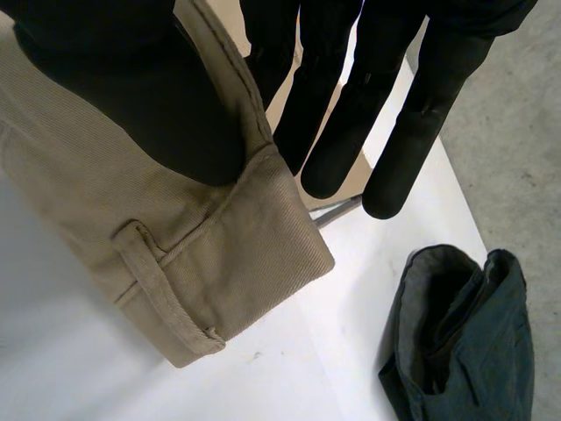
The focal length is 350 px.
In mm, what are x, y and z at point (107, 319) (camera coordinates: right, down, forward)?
(-83, 55, 168)

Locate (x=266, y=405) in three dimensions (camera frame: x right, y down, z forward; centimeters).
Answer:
(-0.7, 12.4, 21.5)

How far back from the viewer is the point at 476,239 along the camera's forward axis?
642mm

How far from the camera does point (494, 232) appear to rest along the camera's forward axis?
65.1 centimetres

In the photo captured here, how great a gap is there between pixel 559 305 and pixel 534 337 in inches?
3.24

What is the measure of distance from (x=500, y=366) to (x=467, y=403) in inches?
2.21

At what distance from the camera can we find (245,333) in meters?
0.220

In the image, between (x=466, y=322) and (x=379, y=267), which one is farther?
(x=379, y=267)

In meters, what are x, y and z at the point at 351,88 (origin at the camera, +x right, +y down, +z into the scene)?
(0.027, -0.044, 0.127)

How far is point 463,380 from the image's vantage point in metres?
0.264

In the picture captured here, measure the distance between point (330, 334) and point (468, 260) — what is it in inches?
7.07

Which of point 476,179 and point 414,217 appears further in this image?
point 476,179

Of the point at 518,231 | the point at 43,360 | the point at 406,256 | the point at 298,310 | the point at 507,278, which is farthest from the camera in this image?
the point at 518,231

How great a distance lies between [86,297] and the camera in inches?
6.48

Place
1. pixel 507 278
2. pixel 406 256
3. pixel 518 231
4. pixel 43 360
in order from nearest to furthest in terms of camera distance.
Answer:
pixel 43 360 → pixel 507 278 → pixel 406 256 → pixel 518 231

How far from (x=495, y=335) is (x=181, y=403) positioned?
0.864 feet

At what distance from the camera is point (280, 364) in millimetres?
232

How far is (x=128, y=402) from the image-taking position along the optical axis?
0.163m

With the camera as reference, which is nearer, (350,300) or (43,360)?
(43,360)

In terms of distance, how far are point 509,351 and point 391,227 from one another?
161mm

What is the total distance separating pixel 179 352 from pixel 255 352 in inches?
3.31

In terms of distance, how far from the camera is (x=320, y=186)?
0.127 m

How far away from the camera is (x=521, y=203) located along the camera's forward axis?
2.015 ft
